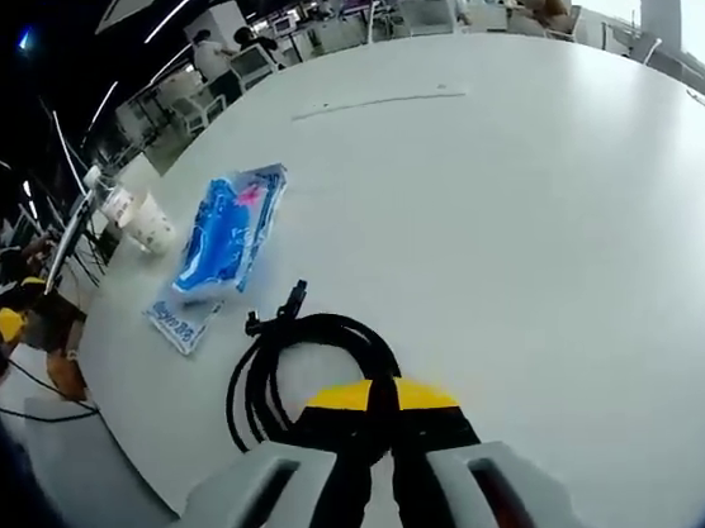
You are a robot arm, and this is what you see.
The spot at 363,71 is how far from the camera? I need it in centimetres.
48.3 cm
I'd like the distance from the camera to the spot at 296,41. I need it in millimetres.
2668 mm
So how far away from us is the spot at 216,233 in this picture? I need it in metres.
0.230 m
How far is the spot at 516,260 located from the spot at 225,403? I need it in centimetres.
23.8 cm
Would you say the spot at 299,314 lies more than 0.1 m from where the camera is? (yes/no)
yes
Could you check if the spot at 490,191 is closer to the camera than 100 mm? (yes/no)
no
